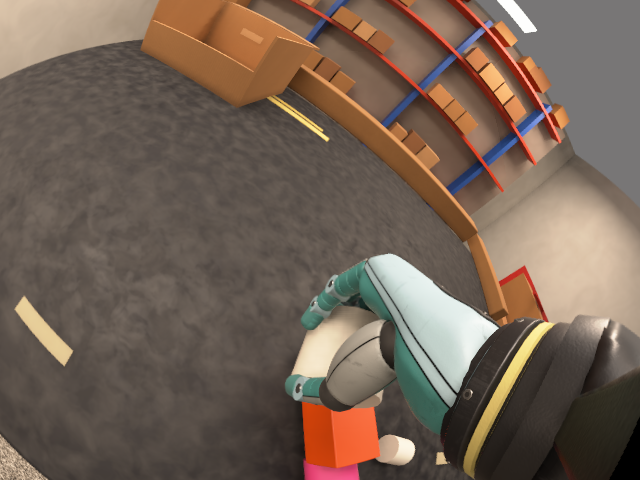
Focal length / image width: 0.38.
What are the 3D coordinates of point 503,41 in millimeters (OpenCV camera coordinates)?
(1954, -2113, 1400)

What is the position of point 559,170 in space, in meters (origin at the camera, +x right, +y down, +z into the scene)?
(4.076, -1.183, 2.541)

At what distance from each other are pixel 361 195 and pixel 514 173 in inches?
113.78

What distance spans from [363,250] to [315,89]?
1100mm

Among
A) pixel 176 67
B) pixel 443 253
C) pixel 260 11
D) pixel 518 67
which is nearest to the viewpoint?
pixel 176 67

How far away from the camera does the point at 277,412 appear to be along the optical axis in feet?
1.115

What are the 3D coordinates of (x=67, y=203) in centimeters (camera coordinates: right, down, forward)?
(-48.2, -7.0, 27.6)

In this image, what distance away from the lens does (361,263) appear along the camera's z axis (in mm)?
151

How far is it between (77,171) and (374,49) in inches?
101.22

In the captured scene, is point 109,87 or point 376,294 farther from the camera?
point 109,87

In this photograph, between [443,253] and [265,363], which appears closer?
[265,363]

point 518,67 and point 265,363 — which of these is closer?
point 265,363

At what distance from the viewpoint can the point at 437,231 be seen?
4.607ft

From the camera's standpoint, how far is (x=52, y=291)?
20.4 cm

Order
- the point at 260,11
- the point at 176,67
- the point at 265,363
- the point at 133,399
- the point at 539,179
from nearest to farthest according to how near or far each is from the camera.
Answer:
1. the point at 133,399
2. the point at 265,363
3. the point at 176,67
4. the point at 260,11
5. the point at 539,179

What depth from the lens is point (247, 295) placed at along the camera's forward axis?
443 mm

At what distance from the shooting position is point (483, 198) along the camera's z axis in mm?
2770

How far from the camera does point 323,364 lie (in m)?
0.154

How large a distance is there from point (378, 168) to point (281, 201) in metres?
0.879

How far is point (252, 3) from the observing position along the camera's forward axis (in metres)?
1.798

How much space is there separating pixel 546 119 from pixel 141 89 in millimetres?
3598

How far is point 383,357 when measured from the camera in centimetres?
8.7

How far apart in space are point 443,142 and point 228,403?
308.1 centimetres
